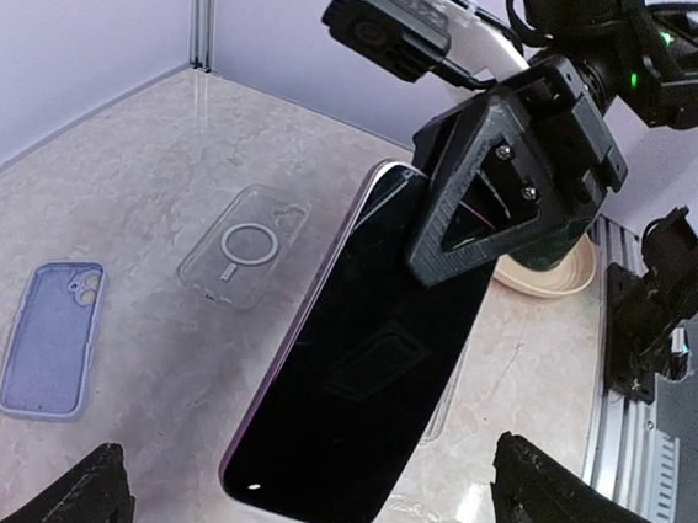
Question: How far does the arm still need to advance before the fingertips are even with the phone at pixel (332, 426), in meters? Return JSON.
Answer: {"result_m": 0.047}

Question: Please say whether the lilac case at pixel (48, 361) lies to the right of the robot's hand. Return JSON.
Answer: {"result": false}

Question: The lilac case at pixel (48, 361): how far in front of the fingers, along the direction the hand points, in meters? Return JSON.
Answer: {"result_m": 0.171}

